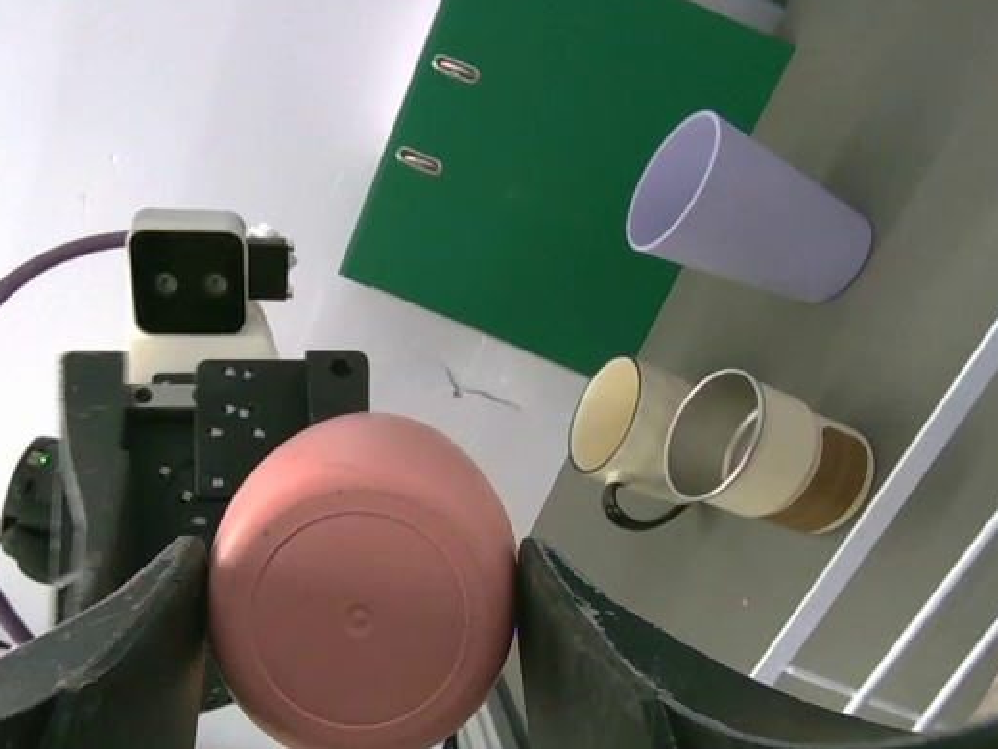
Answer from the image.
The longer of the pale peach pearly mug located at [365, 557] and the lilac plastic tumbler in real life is the lilac plastic tumbler.
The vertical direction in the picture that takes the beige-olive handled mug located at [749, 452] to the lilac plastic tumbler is up.
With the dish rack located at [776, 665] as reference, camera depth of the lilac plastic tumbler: farther.
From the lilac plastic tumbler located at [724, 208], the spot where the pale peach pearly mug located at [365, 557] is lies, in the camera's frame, 7.7 inches to the left, 6.1 inches down and 11.9 inches back.
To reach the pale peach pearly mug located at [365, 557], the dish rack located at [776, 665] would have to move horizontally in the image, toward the left.
